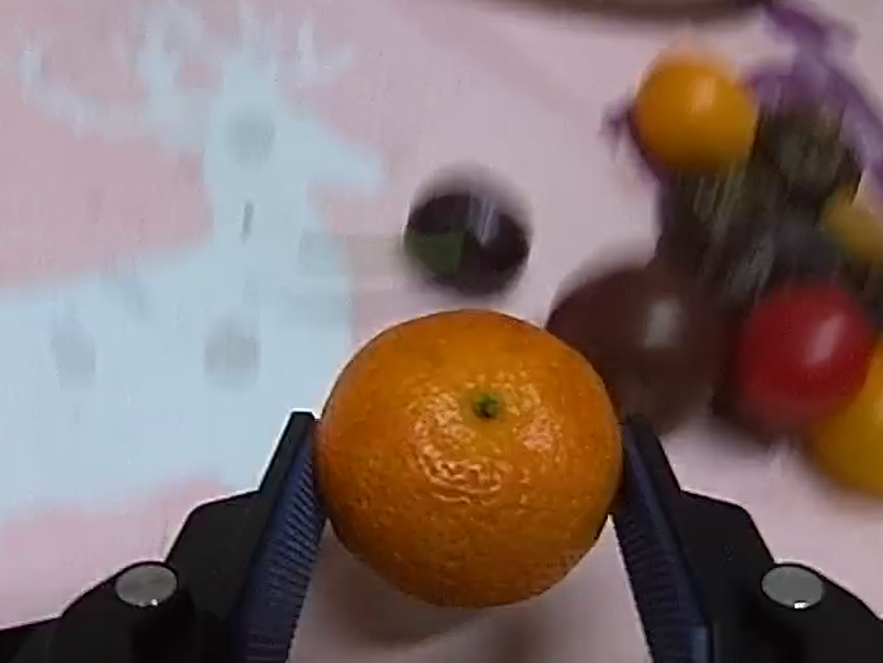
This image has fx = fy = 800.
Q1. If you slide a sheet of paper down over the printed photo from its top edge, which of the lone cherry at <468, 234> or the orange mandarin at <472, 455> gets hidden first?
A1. the lone cherry

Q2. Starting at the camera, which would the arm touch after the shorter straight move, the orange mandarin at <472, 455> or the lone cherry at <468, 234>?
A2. the orange mandarin

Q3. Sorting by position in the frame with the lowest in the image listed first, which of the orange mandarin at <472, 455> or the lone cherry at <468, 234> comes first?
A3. the orange mandarin

